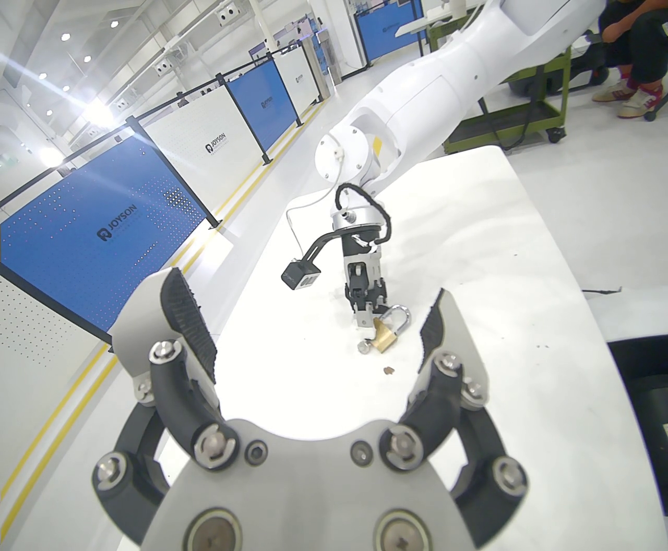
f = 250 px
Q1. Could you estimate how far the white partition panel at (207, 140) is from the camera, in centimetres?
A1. 262.0

